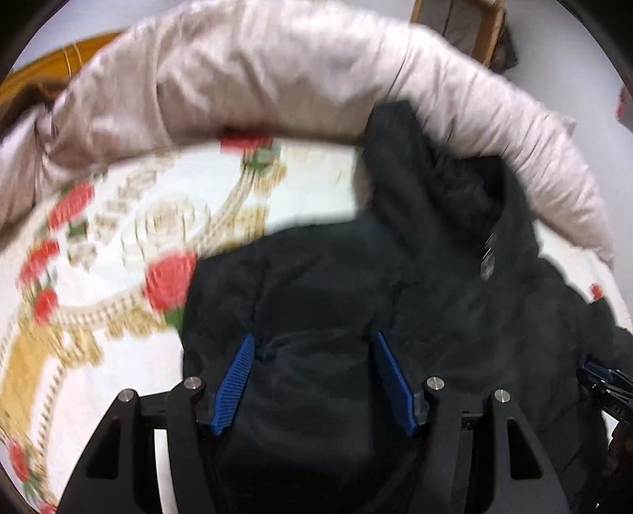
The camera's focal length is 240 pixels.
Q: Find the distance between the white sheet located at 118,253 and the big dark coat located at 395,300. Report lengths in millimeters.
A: about 269 mm
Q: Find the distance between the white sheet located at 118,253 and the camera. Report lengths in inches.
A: about 7.8 in
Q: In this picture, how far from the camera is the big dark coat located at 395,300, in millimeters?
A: about 160 mm
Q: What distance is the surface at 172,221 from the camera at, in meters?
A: about 0.233 m
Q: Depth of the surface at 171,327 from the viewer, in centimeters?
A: about 16.8 cm
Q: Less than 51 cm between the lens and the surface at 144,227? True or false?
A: true
